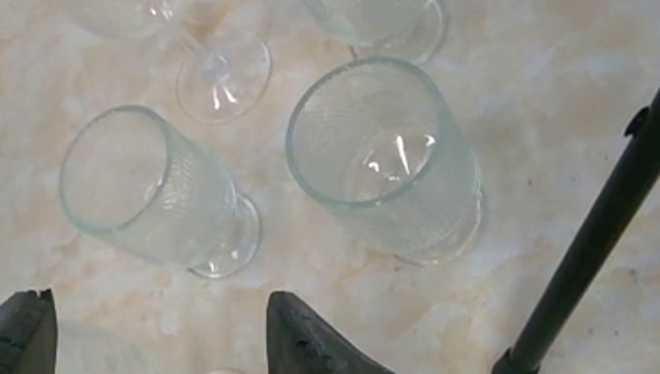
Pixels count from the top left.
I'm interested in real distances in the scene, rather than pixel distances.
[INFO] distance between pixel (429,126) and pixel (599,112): 4.4 in
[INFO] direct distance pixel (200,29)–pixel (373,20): 6.5 in
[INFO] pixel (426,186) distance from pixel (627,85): 6.1 in
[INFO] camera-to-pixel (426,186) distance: 12.3 in
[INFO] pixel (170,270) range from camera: 18.2 in
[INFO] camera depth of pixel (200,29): 20.5 in
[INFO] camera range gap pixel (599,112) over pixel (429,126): 2.6 in
